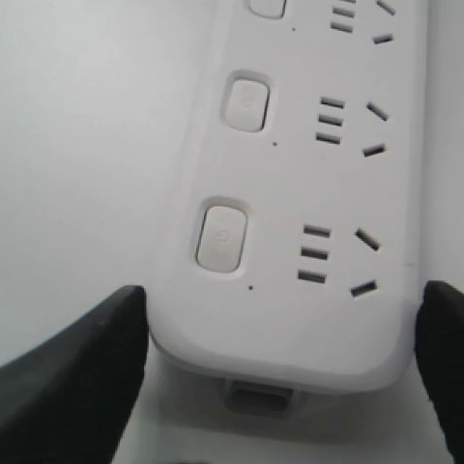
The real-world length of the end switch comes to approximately 1.8 cm.
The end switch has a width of 1.1 cm.
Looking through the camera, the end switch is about 12.3 cm away.
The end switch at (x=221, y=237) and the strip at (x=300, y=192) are 2.5 cm apart.
